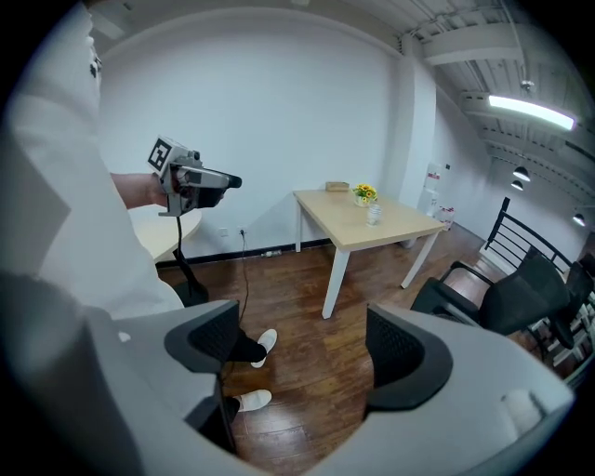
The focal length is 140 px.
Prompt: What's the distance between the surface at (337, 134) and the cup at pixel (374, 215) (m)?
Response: 1.056 m

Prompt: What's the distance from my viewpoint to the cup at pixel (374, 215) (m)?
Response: 0.698 m

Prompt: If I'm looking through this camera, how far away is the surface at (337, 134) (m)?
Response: 1.211 m

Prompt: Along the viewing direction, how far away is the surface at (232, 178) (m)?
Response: 0.232 m

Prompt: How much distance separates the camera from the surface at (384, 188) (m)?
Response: 1.671 m

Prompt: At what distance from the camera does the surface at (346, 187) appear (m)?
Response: 1.415 m

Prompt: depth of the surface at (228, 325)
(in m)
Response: 0.069 m

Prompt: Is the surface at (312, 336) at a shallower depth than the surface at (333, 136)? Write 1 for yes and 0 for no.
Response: 1

